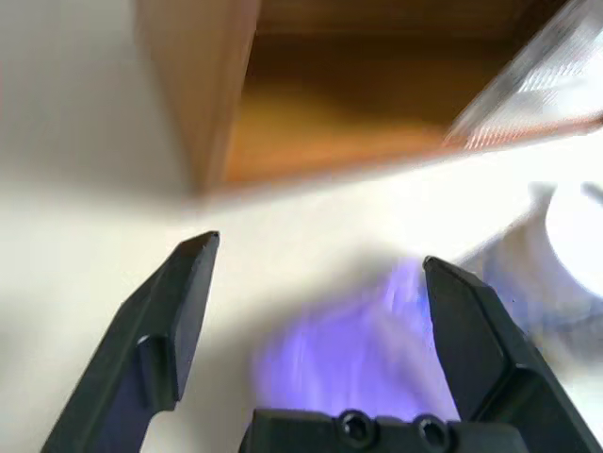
[INFO] real distance pixel (513, 350) to pixel (154, 198) (metres): 0.167
[INFO] pixel (513, 350) z-depth (metres): 0.072
[INFO] pixel (134, 61) depth estimate (metres): 0.236
[INFO] further back: pixel (157, 287) or pixel (256, 182): pixel (256, 182)
[INFO] closer: pixel (154, 198) or pixel (152, 285): pixel (152, 285)
[INFO] lens-to-pixel (417, 248) distance (metres): 0.226
